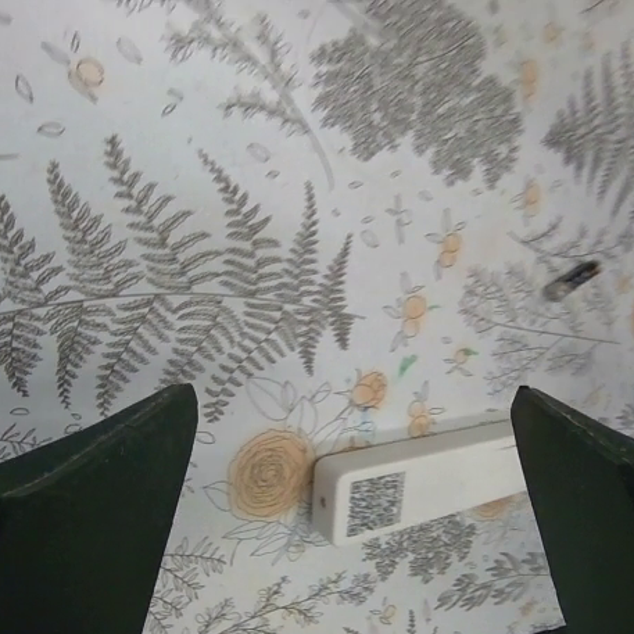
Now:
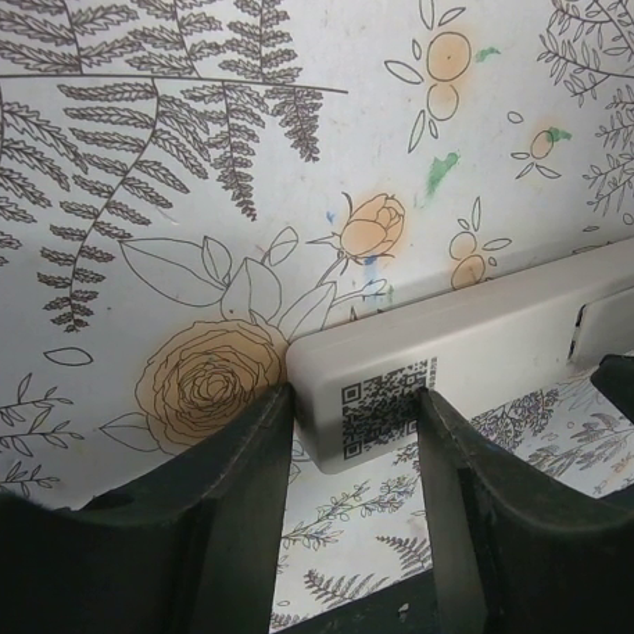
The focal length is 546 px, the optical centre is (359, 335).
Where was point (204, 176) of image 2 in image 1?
[293, 350]
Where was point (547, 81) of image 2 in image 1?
[463, 324]
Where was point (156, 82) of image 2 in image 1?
[283, 304]
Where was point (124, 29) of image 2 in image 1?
[277, 281]
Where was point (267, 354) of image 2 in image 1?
[302, 457]
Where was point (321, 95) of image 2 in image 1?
[353, 318]
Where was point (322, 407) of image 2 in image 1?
[338, 493]
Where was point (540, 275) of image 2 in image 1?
[461, 431]
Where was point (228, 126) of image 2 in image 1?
[308, 328]
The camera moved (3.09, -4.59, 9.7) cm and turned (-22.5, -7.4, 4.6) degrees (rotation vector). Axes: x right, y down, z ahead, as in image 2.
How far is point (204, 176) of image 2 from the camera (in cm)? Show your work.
Same point in image 1: (293, 350)
Lens distortion: small
With the camera's turn undone = (293, 350) rotated by (22.5, 7.4, -4.6) degrees = (355, 130)
Shift in x = 355 - 204 = 151 px
Pixels from centre = 355 - 359 = -4 px
Depth = (focal length × move right - pixels from centre × move ahead) / shift = (546 × 3.09 - (-4) × 9.7) / 151 = (1687.14 - (-38.8)) / 151 = 1725.94 / 151 = 11.4 cm
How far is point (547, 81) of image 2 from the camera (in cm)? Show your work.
Same point in image 1: (463, 324)
Lens distortion: small
With the camera's turn undone = (463, 324) rotated by (22.5, 7.4, -4.6) degrees = (542, 78)
Shift in x = 542 - 547 = -5 px, too small to triangulate
Depth ≈ 14.6 cm
